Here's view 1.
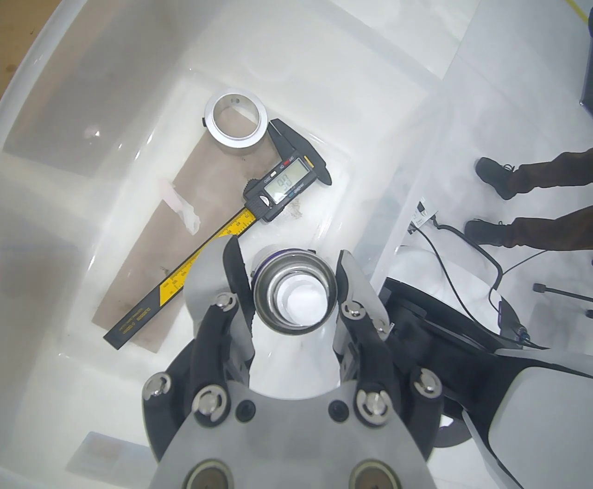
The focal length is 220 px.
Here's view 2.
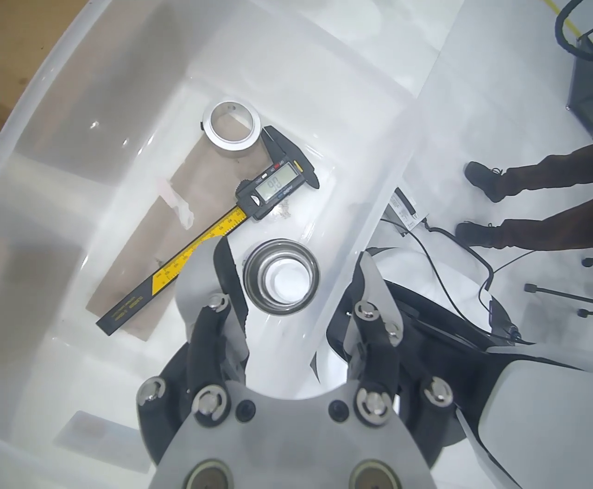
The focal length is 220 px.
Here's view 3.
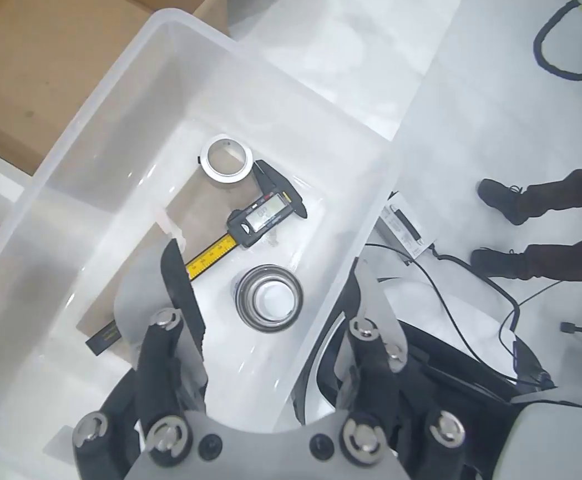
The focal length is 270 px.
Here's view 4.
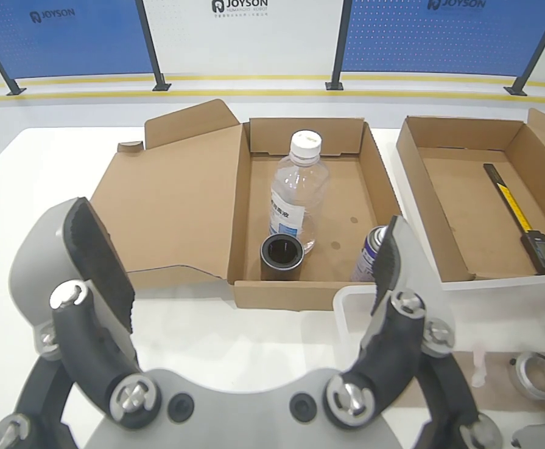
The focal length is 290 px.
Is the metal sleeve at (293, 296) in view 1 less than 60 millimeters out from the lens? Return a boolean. false
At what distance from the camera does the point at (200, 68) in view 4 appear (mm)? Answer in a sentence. Measured from the camera, the point at (200, 68) in view 4 is 2281 millimeters away.
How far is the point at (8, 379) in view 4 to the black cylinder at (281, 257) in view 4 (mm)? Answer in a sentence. From the point at (8, 379) in view 4 to the black cylinder at (281, 257) in view 4 it is 353 millimeters.
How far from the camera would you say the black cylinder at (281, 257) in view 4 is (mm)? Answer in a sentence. The depth of the black cylinder at (281, 257) in view 4 is 358 millimeters.
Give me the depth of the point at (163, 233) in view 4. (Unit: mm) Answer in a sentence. The point at (163, 233) in view 4 has a depth from the camera of 385 millimeters.
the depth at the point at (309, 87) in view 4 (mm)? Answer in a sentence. Looking through the camera, the point at (309, 87) in view 4 is about 2293 millimeters away.
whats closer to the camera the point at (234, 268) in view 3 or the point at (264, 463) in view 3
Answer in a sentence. Weighing the point at (234, 268) in view 3 against the point at (264, 463) in view 3 for camera distance, the nearer is the point at (264, 463) in view 3.
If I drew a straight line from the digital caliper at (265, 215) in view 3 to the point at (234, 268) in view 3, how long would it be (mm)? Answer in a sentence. The Euclidean distance from the digital caliper at (265, 215) in view 3 to the point at (234, 268) in view 3 measures 59 millimeters.
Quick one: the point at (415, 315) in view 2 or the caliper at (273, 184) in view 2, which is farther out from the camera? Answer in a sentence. Measured from the camera, the farther of the caliper at (273, 184) in view 2 and the point at (415, 315) in view 2 is the point at (415, 315) in view 2.
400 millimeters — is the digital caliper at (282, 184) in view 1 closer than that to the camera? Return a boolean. true
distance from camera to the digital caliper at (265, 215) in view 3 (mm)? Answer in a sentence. The camera's distance to the digital caliper at (265, 215) in view 3 comes out to 252 millimeters.
